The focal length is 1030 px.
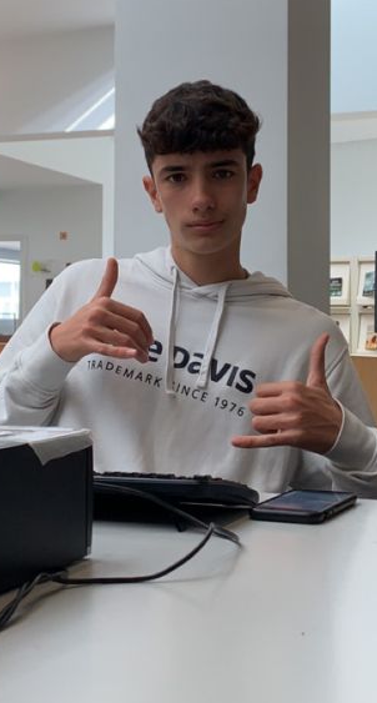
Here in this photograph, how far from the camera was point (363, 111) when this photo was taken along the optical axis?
25.3 feet

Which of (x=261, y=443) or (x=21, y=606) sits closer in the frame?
(x=21, y=606)

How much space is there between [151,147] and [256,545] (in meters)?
0.80

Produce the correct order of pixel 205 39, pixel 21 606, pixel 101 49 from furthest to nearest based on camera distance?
pixel 101 49 > pixel 205 39 > pixel 21 606

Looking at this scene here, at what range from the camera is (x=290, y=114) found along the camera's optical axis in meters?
2.09

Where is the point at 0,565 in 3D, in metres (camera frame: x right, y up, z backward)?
(-0.13, -0.15, -0.74)

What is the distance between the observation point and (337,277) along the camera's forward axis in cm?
1014

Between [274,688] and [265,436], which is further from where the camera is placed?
[265,436]

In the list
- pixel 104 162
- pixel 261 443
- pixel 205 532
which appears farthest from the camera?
pixel 104 162

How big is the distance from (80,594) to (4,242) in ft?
38.0

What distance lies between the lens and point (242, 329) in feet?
5.28

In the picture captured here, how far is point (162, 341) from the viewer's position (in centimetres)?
159

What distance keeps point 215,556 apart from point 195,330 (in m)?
0.76

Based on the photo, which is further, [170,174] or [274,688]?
[170,174]

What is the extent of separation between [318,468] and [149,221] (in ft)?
2.76

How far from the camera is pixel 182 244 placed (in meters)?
1.62

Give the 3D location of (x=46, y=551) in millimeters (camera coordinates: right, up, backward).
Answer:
(-108, -152, -800)

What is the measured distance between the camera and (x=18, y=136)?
773 centimetres

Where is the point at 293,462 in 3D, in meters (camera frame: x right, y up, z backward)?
(0.15, -0.16, -1.50)

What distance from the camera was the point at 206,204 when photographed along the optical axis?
153 centimetres

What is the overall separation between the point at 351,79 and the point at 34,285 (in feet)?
17.4

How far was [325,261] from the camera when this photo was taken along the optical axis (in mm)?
2309

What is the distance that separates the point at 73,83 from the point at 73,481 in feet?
23.1
